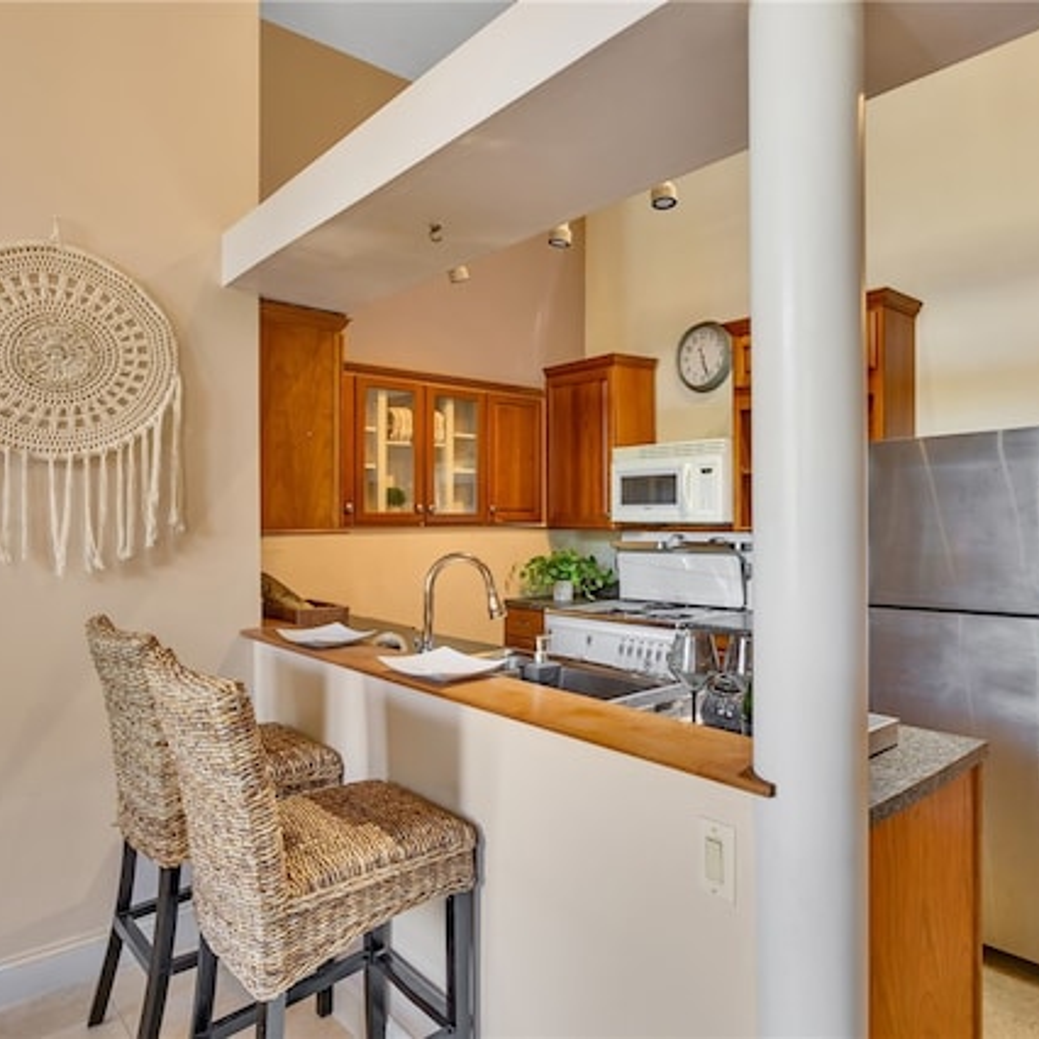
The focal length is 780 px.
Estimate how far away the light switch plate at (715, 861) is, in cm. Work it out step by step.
Endpoints: (717, 823), (717, 897)
Physical size ≈ 11.6 cm
Size in the image = 897 - 823 = 74 px
Depth = focal length * physical size / size in the image = 780 * 11.6 / 74 = 122.3 cm
